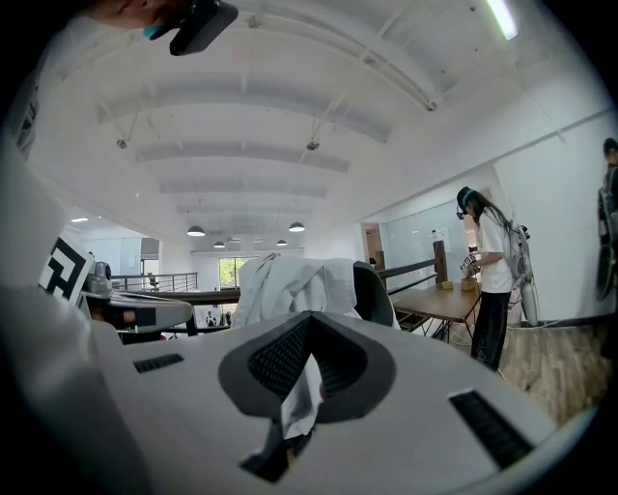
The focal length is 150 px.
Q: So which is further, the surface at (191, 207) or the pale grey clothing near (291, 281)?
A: the surface at (191, 207)
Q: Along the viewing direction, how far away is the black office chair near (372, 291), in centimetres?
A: 26.5cm
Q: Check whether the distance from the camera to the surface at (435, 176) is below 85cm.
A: no
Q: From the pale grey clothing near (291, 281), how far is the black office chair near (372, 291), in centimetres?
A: 17.0cm
